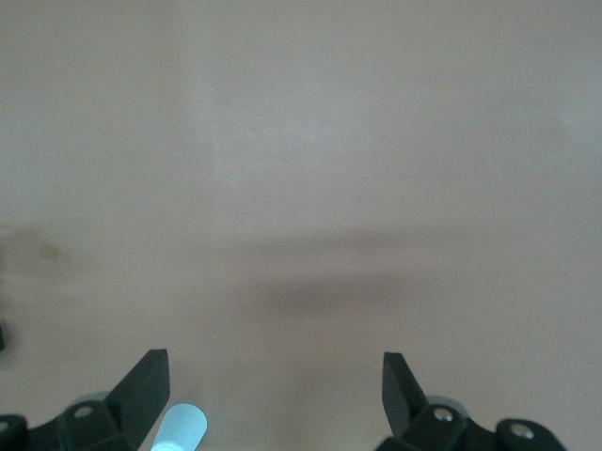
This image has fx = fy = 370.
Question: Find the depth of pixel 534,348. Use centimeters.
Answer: 60.4 centimeters

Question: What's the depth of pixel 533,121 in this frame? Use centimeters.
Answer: 55.4 centimeters

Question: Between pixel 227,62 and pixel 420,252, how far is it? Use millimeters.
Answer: 421 millimeters

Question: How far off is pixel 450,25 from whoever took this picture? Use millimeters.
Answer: 537 millimeters

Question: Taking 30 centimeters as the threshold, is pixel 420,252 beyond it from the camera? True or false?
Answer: true

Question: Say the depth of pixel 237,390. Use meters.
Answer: 0.619 meters

